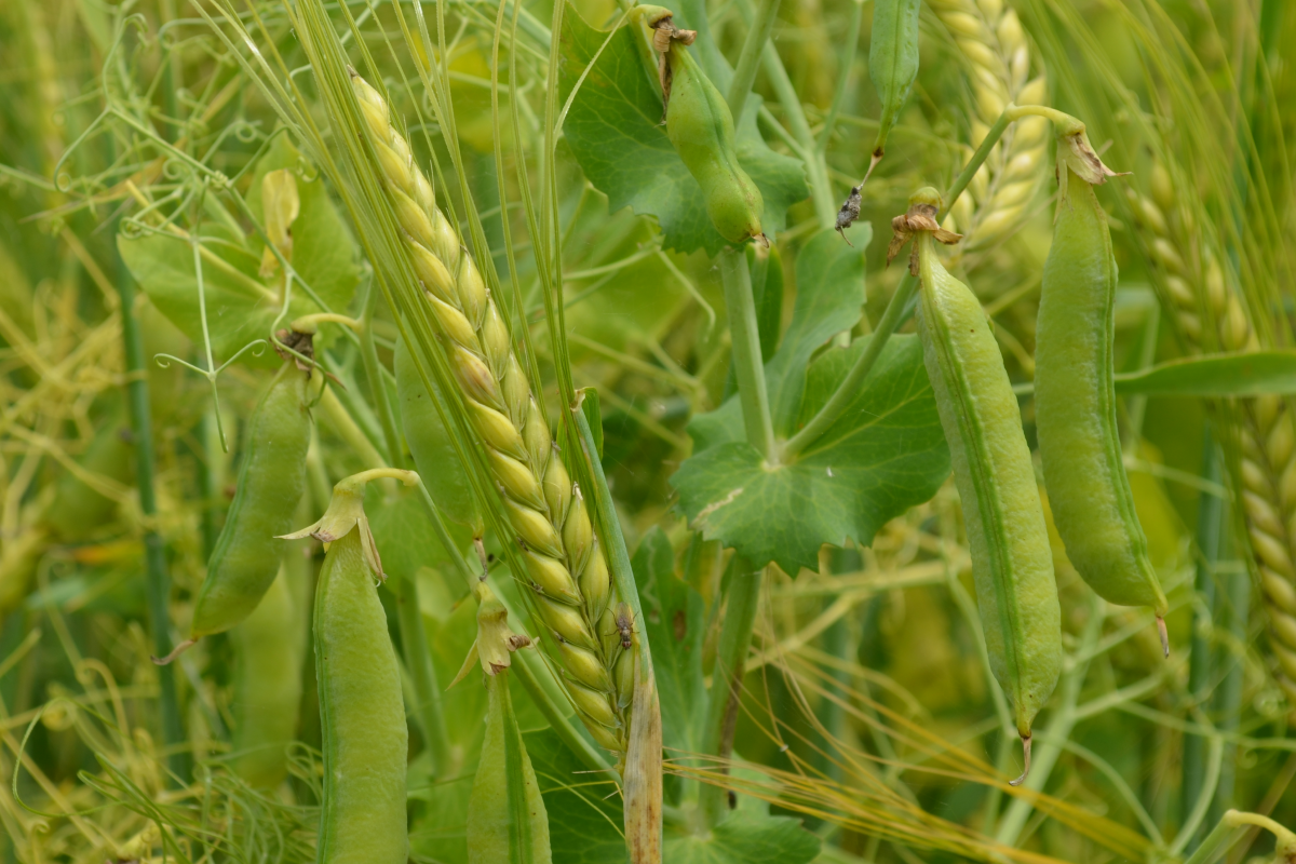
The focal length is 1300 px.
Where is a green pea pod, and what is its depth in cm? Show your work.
Location: (993, 485)
Endpoints: (926, 189), (1024, 774)
Size in pixels = sqrt((1024 - 926)^2 + (774 - 189)^2) = 593 px
Physical size ≈ 6.7 cm
Distance = focal length * physical size / size in pixels = 1300 * 6.7 / 593 = 14.7 cm
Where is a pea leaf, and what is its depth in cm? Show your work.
Location: (834, 463)
Endpoints: (756, 563), (862, 261)
Size in pixels = sqrt((862 - 756)^2 + (563 - 261)^2) = 320 px
Physical size ≈ 4.4 cm
Distance = focal length * physical size / size in pixels = 1300 * 4.4 / 320 = 17.9 cm
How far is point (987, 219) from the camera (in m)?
0.207
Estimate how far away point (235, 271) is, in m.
0.207
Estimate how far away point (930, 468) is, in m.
0.178
